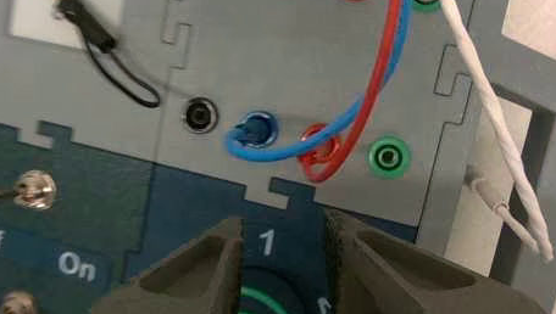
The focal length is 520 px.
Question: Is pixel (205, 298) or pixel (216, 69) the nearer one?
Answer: pixel (205, 298)

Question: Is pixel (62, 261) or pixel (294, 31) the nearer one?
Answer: pixel (294, 31)

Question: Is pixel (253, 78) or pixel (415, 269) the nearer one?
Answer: pixel (415, 269)

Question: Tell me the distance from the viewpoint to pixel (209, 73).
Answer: approximately 7.4 in

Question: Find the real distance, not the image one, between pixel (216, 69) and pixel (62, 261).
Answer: approximately 4.0 in

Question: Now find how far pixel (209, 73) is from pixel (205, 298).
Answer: approximately 4.6 in

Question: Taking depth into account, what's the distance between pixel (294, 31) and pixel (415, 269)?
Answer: approximately 4.1 in

